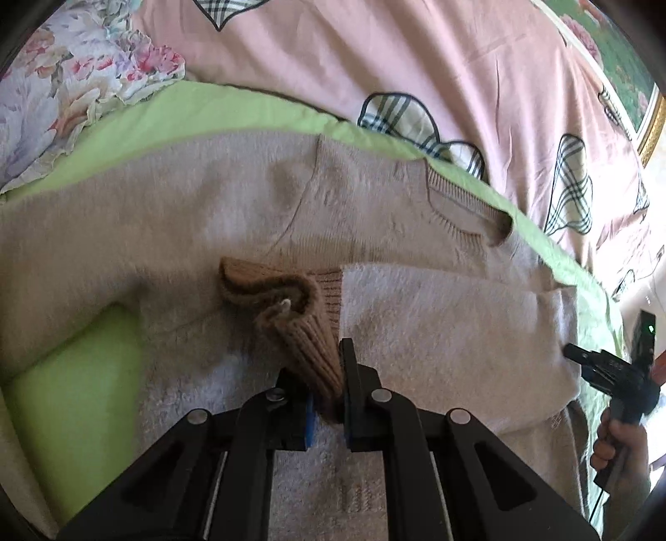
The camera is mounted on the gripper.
Q1. Report the depth difference of point [481, 126] with respect to the beige sweater at pixel [416, 325]. Round it.
A1. 9 cm

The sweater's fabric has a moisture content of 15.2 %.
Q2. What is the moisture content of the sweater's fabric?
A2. The moisture content of the sweater's fabric is 15.2 %.

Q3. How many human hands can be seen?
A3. One hand

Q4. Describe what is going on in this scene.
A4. A black two-fingered gripper is holding the ribbed brown cuff of a knitted garment that is lying on a bed, with one sleeve folded across its front. Patterned bedding lies behind it. At the right, a hand holds another black device.

Q5. Determine whether point [372, 241] is located at a distance greater than 10 cm from the camera. Yes or no?
A5. yes

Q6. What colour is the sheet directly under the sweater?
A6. The sheet under the sweater is light green.

